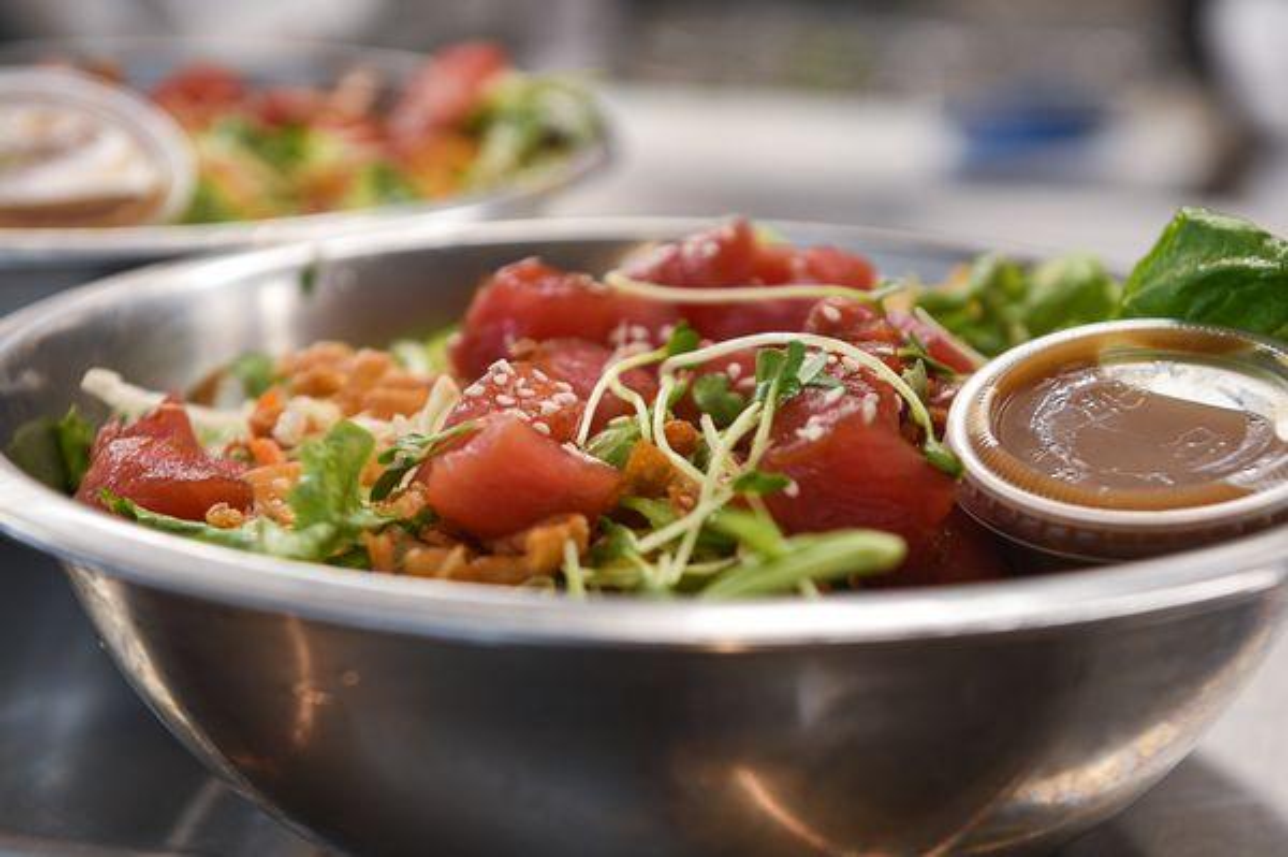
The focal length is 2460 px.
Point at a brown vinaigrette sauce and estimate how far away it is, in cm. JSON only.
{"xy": [1140, 426], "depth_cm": 44.3}
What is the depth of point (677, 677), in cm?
37.8
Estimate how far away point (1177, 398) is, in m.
0.45
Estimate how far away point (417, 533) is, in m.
0.43
